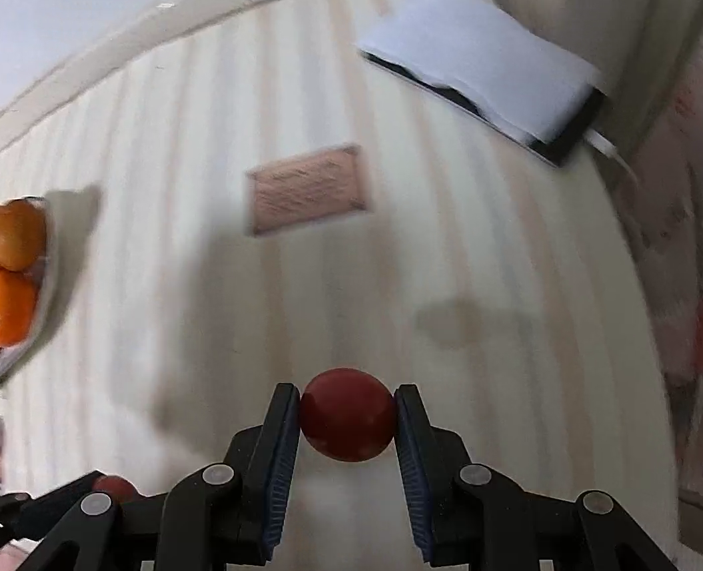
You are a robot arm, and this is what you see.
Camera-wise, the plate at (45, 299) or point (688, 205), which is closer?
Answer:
The plate at (45, 299)
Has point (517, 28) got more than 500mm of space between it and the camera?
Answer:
No
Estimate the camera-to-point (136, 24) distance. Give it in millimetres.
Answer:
305mm
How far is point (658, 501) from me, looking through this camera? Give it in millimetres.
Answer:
145mm
